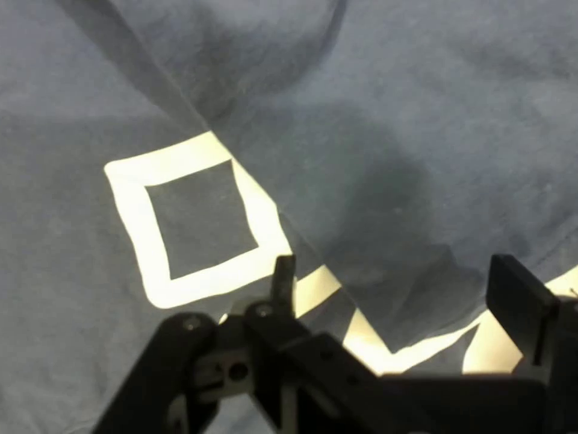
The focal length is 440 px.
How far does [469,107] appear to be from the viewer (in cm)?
18.2

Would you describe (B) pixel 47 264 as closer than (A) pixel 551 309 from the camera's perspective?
No

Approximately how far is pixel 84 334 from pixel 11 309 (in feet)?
0.132

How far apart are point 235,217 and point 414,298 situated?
0.094 m

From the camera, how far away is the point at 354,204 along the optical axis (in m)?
0.201

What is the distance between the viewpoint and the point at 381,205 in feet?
0.654

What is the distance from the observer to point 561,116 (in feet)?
0.586

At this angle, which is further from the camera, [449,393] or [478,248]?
[478,248]

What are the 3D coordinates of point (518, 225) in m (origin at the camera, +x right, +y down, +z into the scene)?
(0.103, 0.004, 0.195)

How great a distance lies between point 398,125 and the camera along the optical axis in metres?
0.188

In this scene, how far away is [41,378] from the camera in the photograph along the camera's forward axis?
0.250 meters

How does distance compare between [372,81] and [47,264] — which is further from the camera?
[47,264]

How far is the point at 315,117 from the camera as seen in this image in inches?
7.52

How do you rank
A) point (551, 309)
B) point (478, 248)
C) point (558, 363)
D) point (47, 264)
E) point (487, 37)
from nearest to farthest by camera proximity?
point (558, 363) → point (551, 309) → point (487, 37) → point (478, 248) → point (47, 264)

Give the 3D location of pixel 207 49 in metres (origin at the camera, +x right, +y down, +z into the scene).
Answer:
(-0.034, -0.071, 0.188)

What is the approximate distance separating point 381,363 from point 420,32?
0.156m

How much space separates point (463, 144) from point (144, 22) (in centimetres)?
14.4

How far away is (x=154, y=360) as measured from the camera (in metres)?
0.100

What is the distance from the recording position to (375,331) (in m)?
0.216

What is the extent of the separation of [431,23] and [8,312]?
0.821 ft

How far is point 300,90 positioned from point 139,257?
0.372 feet

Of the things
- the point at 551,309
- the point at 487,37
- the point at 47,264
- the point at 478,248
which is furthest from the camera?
the point at 47,264

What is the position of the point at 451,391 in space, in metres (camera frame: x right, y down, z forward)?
(0.034, 0.036, 0.090)
